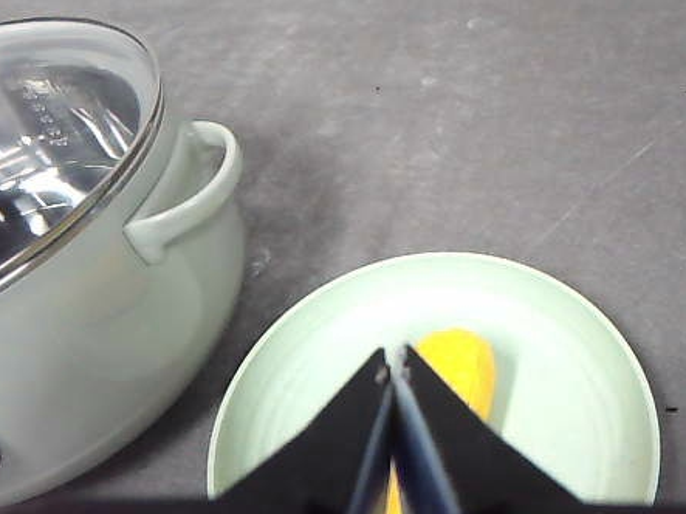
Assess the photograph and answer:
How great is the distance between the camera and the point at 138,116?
0.381m

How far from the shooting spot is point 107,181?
0.298 m

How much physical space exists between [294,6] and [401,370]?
2.009 ft

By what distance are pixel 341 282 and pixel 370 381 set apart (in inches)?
10.74

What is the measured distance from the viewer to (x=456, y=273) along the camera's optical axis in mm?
378

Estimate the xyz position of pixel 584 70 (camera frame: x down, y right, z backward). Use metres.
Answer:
(-0.139, 0.179, -0.503)

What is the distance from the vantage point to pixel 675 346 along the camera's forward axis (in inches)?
13.33

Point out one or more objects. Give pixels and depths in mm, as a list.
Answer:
- plate (569, 372): 336 mm
- corn (456, 363): 317 mm

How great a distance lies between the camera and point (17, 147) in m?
0.449

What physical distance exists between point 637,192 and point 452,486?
1.226ft

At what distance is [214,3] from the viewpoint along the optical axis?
2.341ft

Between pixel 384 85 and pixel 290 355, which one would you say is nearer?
pixel 290 355

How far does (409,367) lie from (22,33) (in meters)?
0.390

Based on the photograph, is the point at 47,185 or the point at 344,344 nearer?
the point at 344,344

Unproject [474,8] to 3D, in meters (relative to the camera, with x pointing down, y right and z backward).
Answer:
(-0.217, 0.114, -0.595)

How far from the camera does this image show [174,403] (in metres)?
0.391

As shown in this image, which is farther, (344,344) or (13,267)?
(344,344)

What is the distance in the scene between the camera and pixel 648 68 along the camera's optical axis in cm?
48.7
